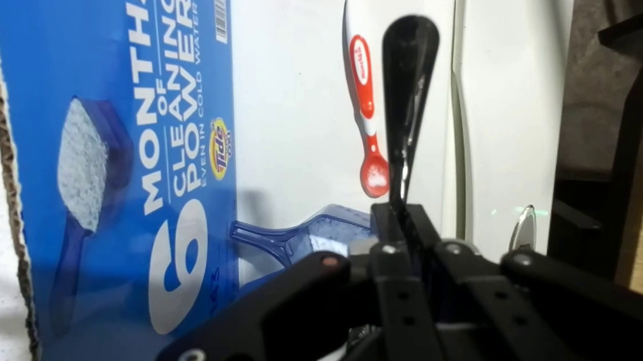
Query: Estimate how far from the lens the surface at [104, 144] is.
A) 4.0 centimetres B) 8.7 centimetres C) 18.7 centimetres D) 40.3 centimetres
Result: C
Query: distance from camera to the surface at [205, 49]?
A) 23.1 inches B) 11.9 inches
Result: B
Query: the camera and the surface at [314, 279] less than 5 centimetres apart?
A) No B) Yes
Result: A
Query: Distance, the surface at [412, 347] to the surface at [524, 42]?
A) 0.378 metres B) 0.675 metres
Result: A
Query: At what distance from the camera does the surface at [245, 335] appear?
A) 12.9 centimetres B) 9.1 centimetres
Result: B
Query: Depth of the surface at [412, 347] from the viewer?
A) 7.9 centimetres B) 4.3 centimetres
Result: A
